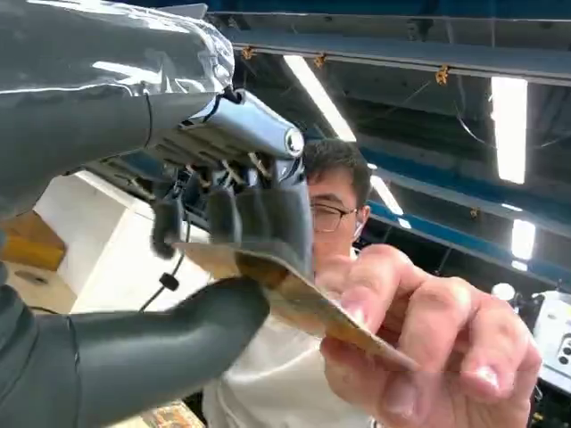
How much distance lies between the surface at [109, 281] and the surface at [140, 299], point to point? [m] 0.060 m.
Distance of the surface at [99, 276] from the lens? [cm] 51.0 cm.
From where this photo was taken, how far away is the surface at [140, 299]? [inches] 22.1 in.
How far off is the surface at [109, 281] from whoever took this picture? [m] 0.521 m.
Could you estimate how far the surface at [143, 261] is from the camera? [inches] 21.9 in.
